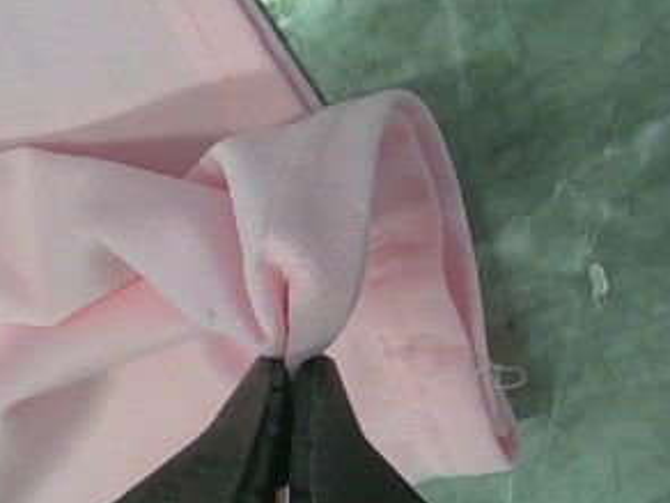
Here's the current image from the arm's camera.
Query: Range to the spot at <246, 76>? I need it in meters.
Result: It's roughly 0.197 m from the lens.
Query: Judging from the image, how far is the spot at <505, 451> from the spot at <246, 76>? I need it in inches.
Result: roughly 4.0 in
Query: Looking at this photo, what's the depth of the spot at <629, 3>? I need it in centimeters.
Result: I'd estimate 17.3 cm.
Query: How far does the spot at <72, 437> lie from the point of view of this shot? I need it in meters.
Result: Approximately 0.241 m.
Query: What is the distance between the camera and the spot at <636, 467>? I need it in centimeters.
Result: About 20.4 cm from the camera.
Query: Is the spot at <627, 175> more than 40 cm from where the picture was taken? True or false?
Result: False
